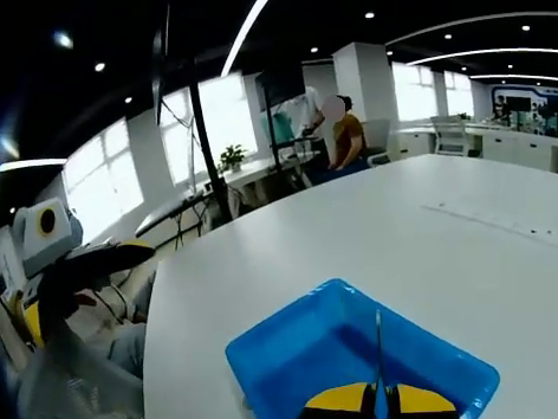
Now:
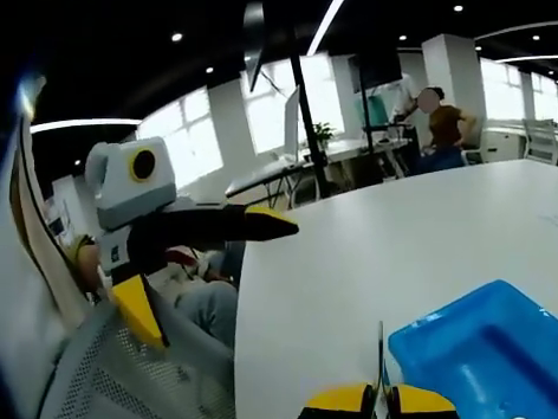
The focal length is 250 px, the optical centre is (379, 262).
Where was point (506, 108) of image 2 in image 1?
[419, 108]
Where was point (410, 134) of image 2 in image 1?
[318, 146]
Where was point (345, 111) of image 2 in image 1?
[257, 131]
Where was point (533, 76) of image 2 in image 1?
[446, 74]
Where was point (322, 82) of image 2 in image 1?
[234, 103]
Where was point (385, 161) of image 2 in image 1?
[297, 177]
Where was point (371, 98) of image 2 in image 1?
[276, 116]
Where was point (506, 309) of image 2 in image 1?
[348, 306]
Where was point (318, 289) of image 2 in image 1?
[205, 312]
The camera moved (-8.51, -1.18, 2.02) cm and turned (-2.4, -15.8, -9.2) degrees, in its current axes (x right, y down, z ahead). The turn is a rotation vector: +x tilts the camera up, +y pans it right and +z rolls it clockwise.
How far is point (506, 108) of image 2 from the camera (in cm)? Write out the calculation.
Match in image 1: (419, 108)
Lens distortion: too large to triangulate
Depth ≈ 382.3 cm
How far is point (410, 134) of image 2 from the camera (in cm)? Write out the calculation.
Match in image 1: (318, 146)
Lens distortion: too large to triangulate
Depth ≈ 224.7 cm
